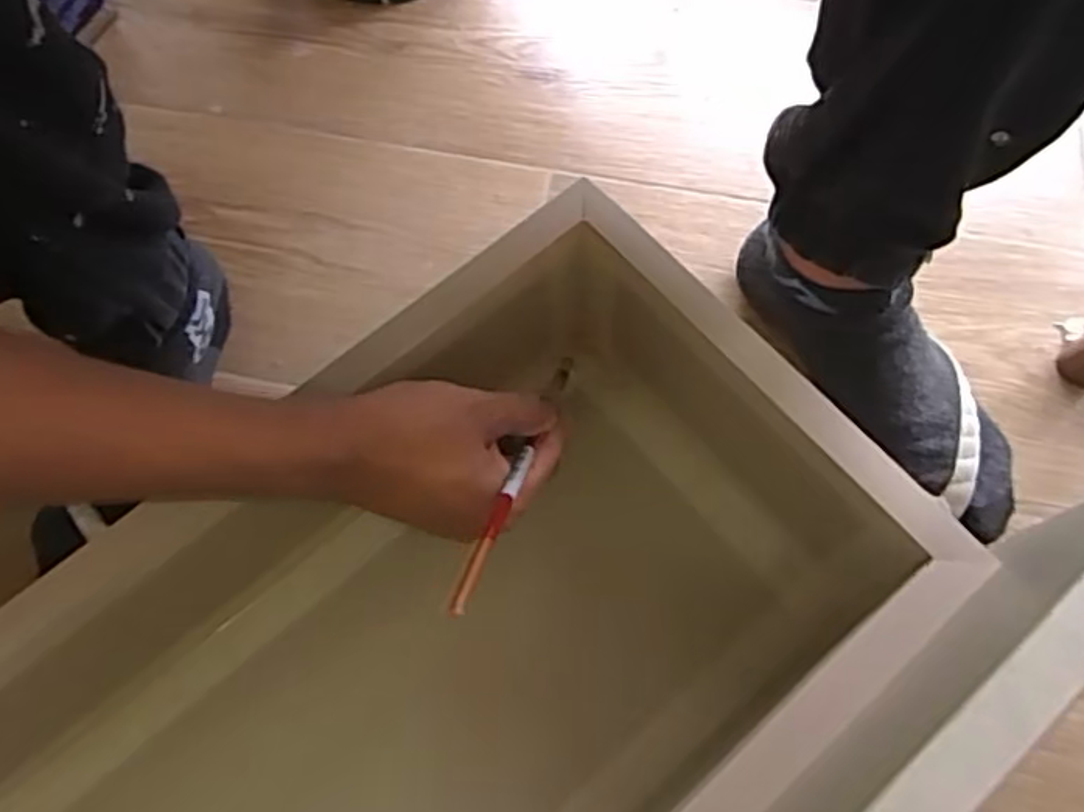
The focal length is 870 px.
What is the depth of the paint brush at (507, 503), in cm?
43.8
